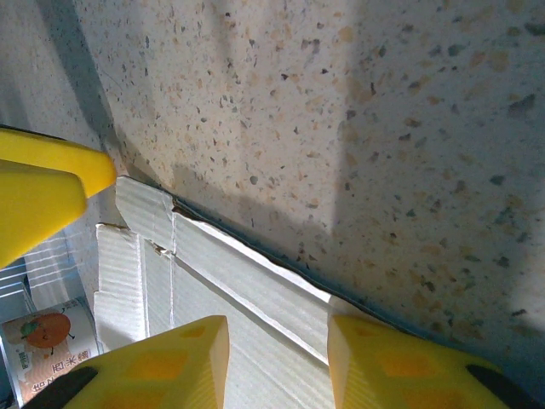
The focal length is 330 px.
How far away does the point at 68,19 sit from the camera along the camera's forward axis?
7.63 inches

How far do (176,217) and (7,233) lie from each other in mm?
60

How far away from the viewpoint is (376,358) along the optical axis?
6.7cm

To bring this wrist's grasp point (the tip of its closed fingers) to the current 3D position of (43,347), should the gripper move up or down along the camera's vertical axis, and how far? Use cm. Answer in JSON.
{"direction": "down", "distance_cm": 7.8}

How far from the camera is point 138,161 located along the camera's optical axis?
0.166 meters

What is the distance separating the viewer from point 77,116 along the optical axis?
21.8cm

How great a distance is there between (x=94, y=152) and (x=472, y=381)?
18.0 centimetres

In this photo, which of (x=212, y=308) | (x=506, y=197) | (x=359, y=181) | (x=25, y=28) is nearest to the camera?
(x=506, y=197)

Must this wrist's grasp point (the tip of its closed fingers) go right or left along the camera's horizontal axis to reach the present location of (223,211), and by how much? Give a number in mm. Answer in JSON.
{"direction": "left", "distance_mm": 20}

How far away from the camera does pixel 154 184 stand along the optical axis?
0.158 metres

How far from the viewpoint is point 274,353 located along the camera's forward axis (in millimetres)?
119

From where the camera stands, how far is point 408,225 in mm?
75

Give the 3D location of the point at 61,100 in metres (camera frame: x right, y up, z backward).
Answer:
(-0.151, 0.076, -0.235)

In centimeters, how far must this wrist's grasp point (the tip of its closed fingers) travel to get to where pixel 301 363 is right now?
2.5

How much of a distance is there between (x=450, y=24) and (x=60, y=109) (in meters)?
0.263

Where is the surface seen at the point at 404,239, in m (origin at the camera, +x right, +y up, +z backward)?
(0.030, -0.007, -0.076)

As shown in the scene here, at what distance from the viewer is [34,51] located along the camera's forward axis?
10.09 inches

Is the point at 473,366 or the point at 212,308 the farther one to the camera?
the point at 212,308

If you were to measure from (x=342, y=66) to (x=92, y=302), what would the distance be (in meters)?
0.296

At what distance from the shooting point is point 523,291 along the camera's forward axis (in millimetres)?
62

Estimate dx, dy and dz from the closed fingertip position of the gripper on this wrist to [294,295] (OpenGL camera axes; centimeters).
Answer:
(0.5, 0.7, -1.3)

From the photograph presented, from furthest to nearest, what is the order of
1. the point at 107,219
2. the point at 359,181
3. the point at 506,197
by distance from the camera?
the point at 107,219 > the point at 359,181 > the point at 506,197

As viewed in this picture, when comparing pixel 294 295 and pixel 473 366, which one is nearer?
pixel 473 366

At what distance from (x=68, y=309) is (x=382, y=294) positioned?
30.7 centimetres

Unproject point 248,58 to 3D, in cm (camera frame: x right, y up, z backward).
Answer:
(-0.8, 4.4, -9.9)
